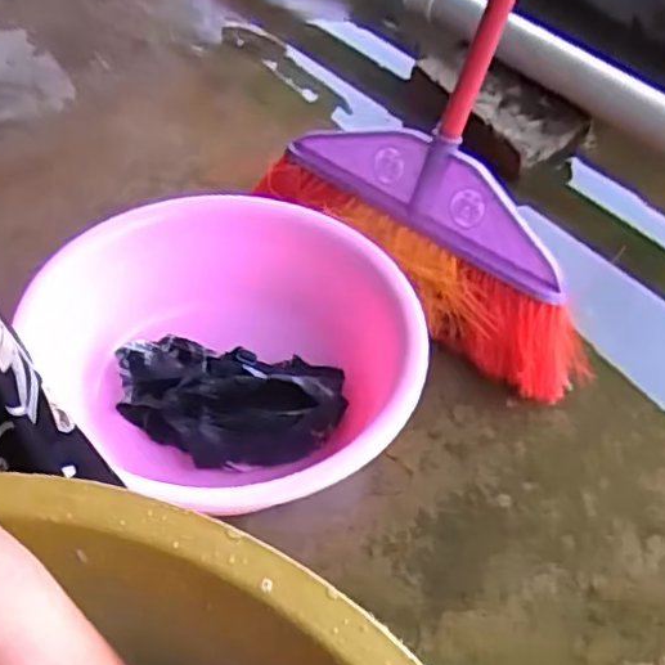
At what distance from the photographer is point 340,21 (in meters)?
1.32

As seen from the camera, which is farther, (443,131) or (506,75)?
(506,75)

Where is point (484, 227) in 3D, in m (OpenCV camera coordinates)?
(0.138, -0.092, 0.763)

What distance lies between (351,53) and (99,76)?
440 mm

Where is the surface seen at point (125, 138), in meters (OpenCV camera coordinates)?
(-0.280, -0.250, 1.013)

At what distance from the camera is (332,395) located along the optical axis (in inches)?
27.55

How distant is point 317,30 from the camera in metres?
1.34

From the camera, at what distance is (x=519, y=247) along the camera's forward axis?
73.7 centimetres

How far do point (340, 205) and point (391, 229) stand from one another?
2.41 inches

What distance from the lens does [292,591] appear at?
279mm

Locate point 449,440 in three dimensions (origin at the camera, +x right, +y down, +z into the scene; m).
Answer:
(0.110, 0.109, 0.731)

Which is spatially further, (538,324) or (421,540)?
(538,324)

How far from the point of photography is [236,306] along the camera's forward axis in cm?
79.4

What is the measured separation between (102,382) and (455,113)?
0.41m

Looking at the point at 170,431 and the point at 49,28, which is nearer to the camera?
the point at 170,431

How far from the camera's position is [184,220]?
76.0 cm

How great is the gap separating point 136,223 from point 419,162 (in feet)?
0.93

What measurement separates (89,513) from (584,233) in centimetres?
82.4

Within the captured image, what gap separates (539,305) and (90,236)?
1.396 feet

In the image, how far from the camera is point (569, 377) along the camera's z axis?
764 mm

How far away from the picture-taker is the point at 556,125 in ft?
3.16

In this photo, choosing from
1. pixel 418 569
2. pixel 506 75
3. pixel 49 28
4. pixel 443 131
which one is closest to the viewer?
pixel 418 569

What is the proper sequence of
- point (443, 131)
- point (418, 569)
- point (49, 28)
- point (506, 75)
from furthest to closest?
point (49, 28) > point (506, 75) > point (443, 131) > point (418, 569)
